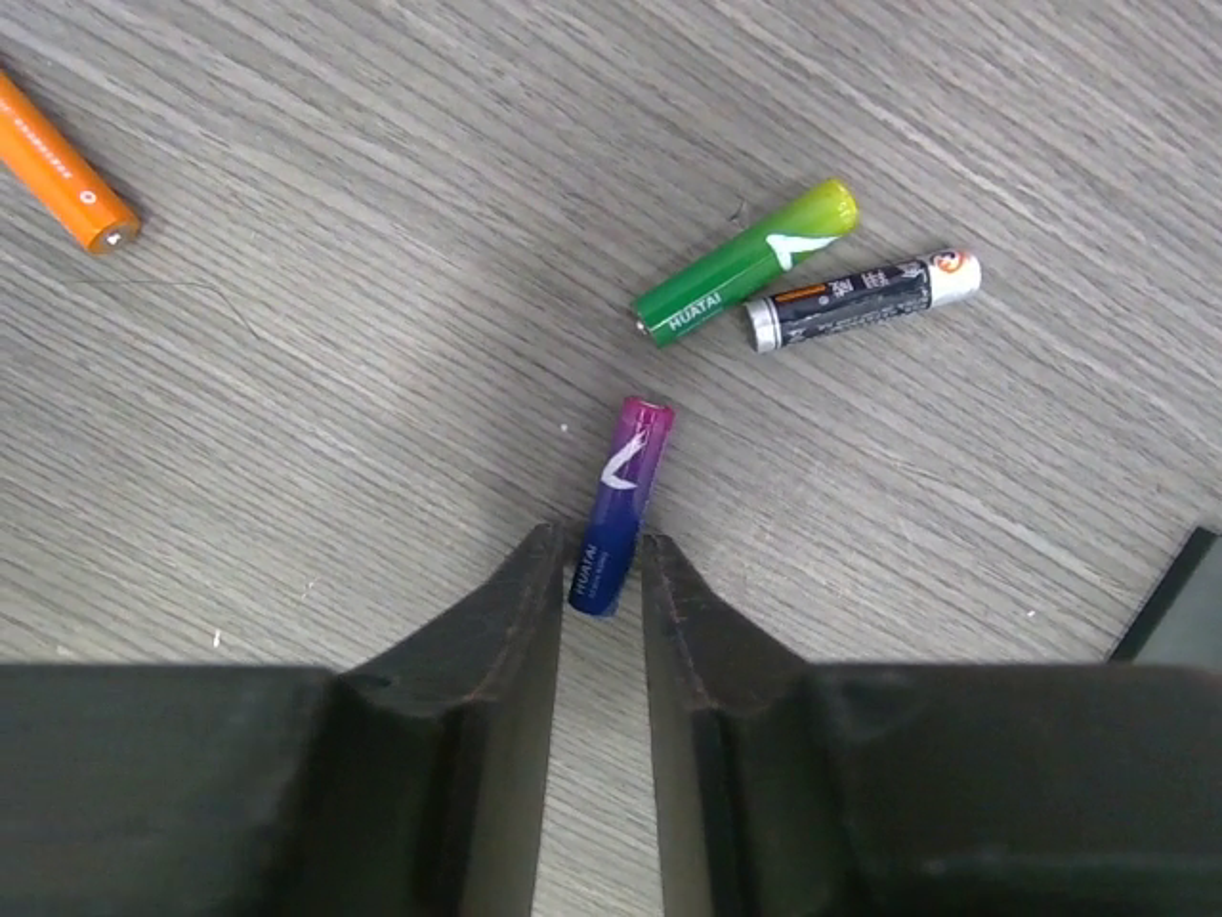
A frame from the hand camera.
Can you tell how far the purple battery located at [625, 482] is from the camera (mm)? About 140 millimetres.
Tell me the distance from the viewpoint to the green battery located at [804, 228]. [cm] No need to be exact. Somewhere near 13 centimetres.
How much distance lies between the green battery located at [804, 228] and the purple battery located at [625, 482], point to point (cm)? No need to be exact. Just about 6 centimetres.
